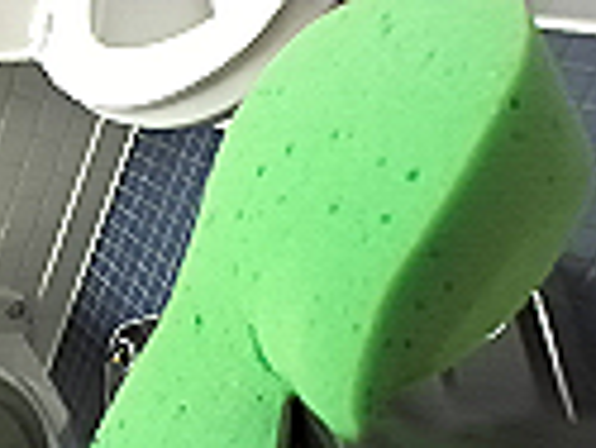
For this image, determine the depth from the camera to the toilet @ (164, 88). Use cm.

48.6cm

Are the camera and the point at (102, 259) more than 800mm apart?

Yep

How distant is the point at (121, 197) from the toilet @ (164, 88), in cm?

73.2cm

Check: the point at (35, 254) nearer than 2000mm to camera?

Yep

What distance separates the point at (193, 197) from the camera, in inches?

39.1in

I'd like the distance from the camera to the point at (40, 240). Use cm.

103.3cm

